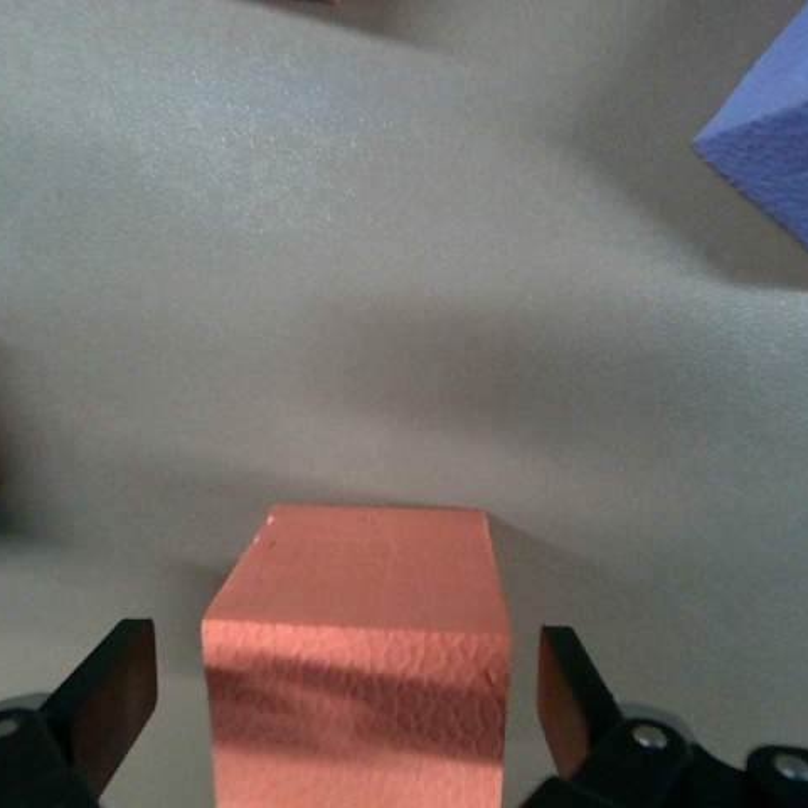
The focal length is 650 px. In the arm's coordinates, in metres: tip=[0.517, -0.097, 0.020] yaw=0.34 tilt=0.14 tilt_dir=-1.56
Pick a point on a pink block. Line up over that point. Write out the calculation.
Pink block: pixel (356, 632)
Going straight down, the gripper lands at: (348, 657)
Offset right in the image ~ 0.006 m
Offset up in the image ~ 0.029 m
Image right, in the arm's axes = (cos(yaw), sin(yaw)) = (cos(0.34), sin(0.34)) = (0.943, 0.333)
Image up, in the arm's axes = (-sin(yaw), cos(yaw)) = (-0.333, 0.943)
Move = offset right * image right + offset up * image up = 0.006 * (0.943, 0.333) + 0.029 * (-0.333, 0.943) = (-0.004, 0.029) m
Goal = tip + move = (0.517, -0.097) + (-0.004, 0.029) = (0.513, -0.068) m
Length of the move = sqrt((-0.004)**2 + 0.029**2) = 0.029 m
Lined up before moving (within 0.02 m)? 0.029 >= 0.02, so no
